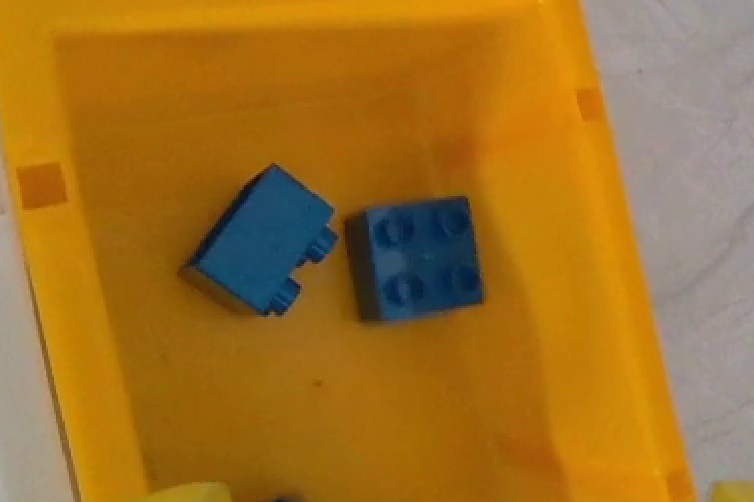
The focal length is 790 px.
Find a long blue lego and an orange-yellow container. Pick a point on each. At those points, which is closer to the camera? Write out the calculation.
Long blue lego: pixel (275, 230), depth ≈ 18.7 cm
Orange-yellow container: pixel (488, 452), depth ≈ 24.0 cm
Comparison: 18.7 < 24.0
Answer: long blue lego
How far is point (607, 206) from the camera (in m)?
0.18
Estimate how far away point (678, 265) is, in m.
0.28
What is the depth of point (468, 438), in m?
0.24
